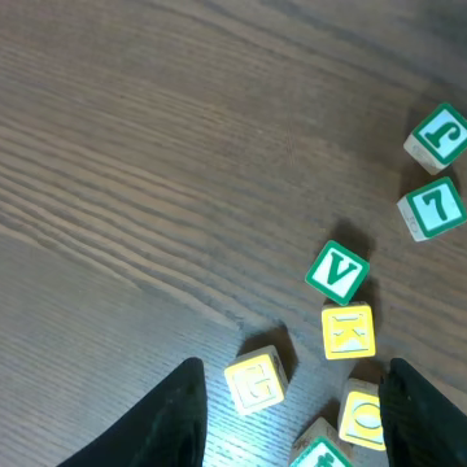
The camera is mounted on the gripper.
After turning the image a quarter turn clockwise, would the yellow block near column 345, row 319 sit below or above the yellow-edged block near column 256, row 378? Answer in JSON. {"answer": "below"}
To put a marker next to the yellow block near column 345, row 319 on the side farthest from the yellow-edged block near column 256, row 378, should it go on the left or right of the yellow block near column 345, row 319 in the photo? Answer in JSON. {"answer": "right"}
